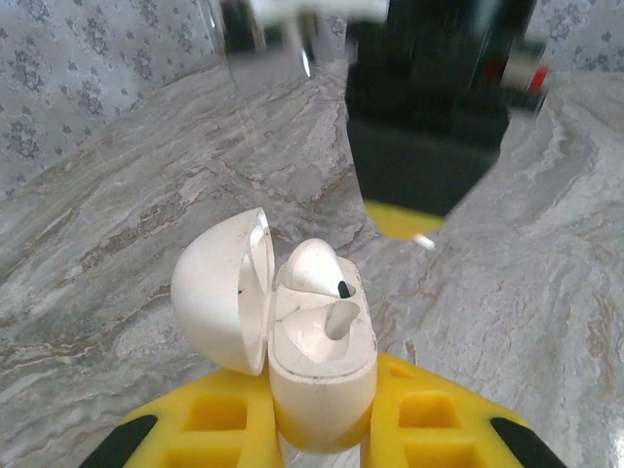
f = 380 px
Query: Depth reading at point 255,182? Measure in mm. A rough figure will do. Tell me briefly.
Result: The range from the camera to point 255,182 is 419mm.
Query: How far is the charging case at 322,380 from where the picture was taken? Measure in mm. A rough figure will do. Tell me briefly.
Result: From where the picture was taken, the charging case at 322,380 is about 62mm away.
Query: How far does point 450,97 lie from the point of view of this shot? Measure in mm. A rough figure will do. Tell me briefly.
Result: The camera sees point 450,97 at a depth of 123mm.
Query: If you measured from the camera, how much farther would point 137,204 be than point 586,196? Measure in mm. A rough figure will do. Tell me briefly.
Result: Point 137,204 is farther from the camera than point 586,196 by 79mm.
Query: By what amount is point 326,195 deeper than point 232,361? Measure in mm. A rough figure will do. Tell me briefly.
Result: Taking point 232,361 as the reference, point 326,195 is farther away by 324mm.
